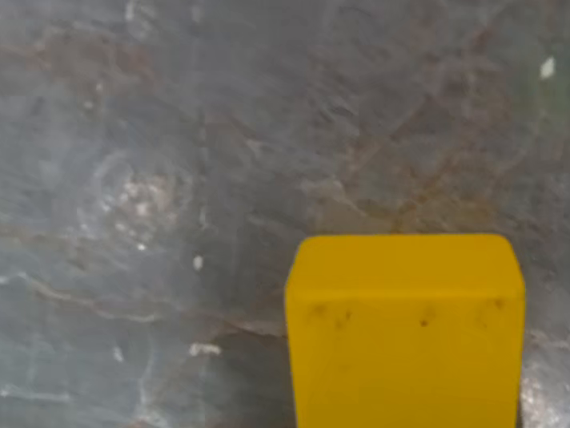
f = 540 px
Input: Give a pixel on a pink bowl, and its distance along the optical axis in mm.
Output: I don't see any pink bowl in this image.
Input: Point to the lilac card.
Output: No lilac card in view, so I can't say.
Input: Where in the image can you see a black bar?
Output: This photo doesn't show any black bar.
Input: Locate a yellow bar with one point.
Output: 403,371
